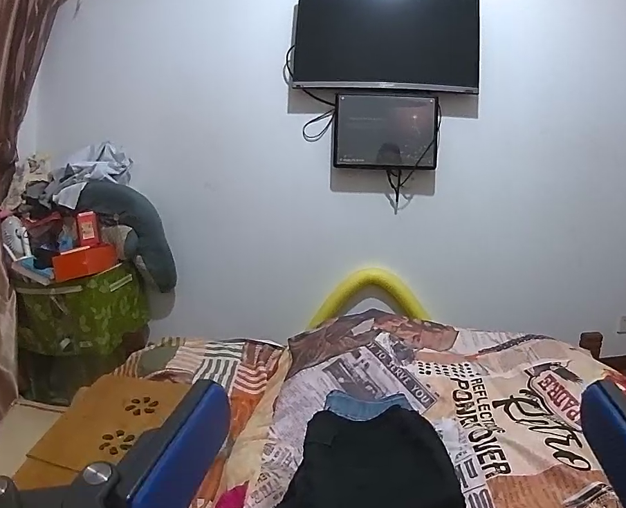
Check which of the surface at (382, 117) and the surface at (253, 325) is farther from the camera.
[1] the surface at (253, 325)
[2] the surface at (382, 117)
[1] the surface at (253, 325)
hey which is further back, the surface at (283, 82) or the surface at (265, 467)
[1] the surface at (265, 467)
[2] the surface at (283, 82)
[2] the surface at (283, 82)
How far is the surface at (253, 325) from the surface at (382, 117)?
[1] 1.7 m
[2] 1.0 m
[2] 1.0 m
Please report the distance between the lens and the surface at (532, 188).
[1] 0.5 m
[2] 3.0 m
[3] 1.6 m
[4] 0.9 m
[3] 1.6 m
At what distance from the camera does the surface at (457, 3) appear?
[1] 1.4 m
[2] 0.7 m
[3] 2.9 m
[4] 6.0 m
[1] 1.4 m
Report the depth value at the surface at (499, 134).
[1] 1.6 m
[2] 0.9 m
[1] 1.6 m
